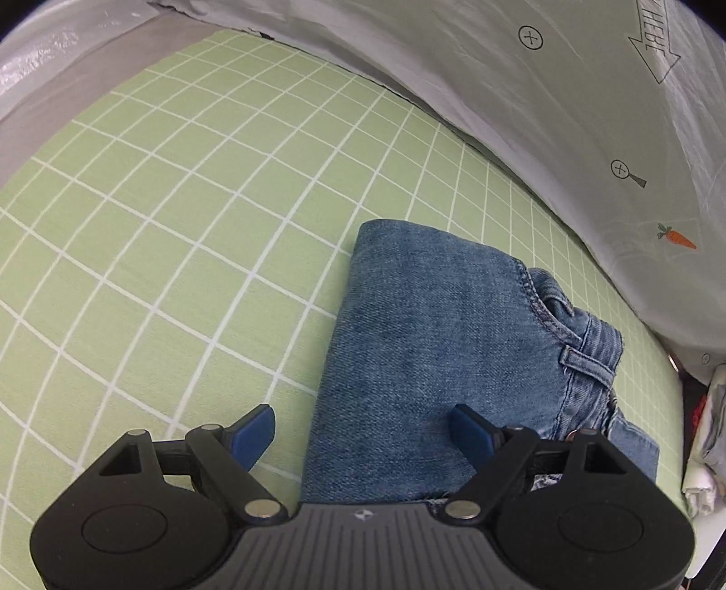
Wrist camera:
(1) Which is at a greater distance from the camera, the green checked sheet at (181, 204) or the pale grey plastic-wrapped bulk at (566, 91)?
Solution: the pale grey plastic-wrapped bulk
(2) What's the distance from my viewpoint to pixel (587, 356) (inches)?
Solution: about 7.6 inches
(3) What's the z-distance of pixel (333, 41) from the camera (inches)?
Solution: about 11.4 inches
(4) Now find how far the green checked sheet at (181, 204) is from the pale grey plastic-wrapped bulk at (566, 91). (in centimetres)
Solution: about 39.5 centimetres
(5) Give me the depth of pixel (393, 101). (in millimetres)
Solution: about 326 millimetres
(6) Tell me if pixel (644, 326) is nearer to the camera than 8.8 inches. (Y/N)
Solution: N
